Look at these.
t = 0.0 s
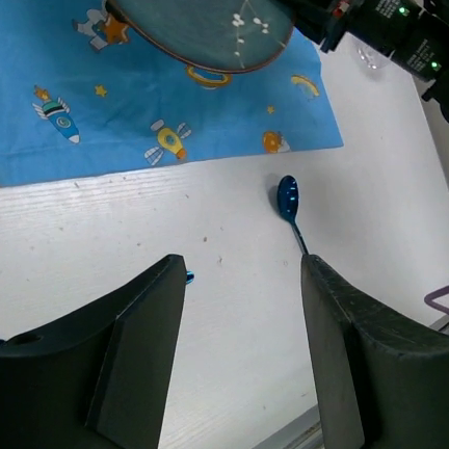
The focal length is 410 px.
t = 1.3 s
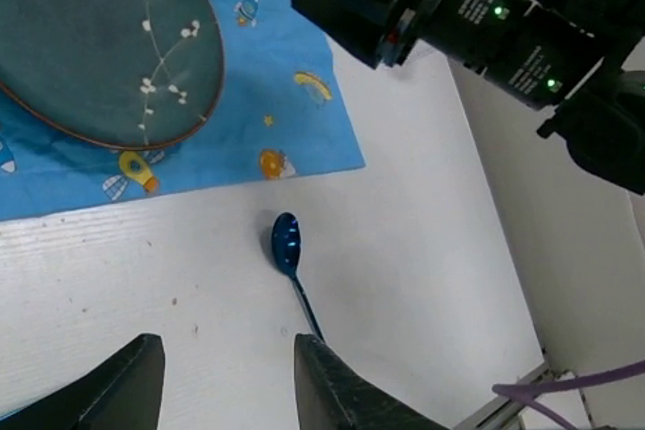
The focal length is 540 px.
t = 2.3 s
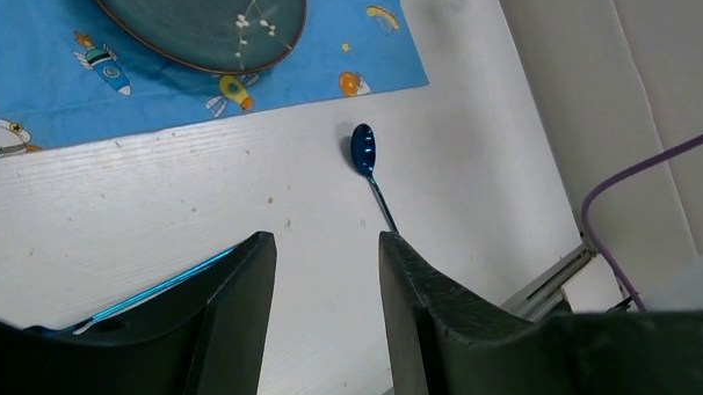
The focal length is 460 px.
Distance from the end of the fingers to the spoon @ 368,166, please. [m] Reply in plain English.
The fingertips are 0.328 metres from the spoon @ 368,166.
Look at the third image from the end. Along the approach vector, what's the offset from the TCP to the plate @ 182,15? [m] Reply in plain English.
Around 0.276 metres to go.
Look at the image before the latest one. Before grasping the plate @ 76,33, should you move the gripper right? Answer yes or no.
No.
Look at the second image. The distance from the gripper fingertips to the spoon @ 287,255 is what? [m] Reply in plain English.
That's about 0.325 metres.
